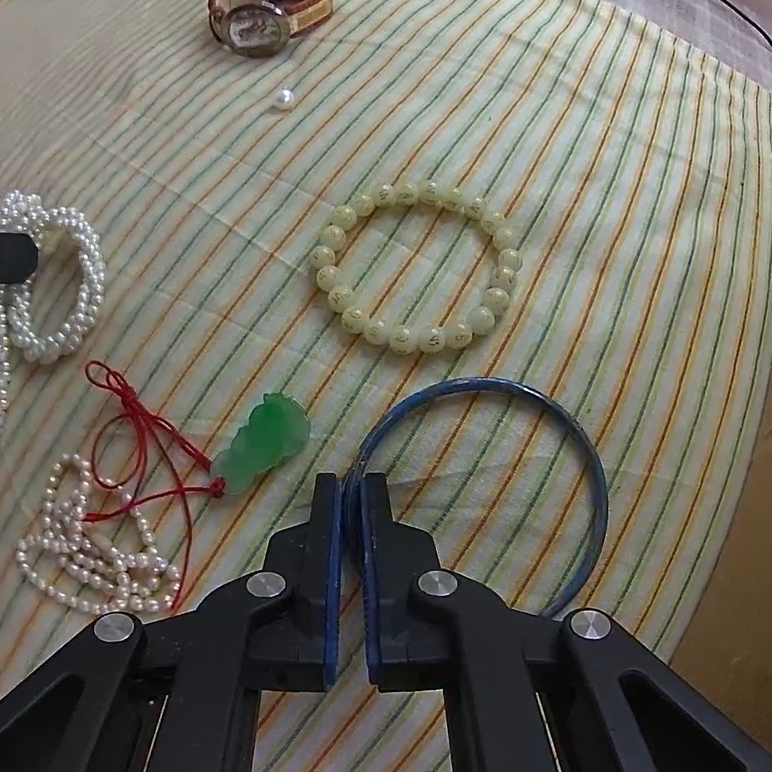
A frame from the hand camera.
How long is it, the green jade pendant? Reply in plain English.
Best guess, 3.2 centimetres.
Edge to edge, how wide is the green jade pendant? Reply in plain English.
Somewhere near 1.5 centimetres.
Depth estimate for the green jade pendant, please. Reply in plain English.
Close to 12.9 centimetres.
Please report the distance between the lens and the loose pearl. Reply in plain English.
The loose pearl sits about 17.2 centimetres away.
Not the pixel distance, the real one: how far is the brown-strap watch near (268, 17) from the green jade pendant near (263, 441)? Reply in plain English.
Close to 18.1 centimetres.
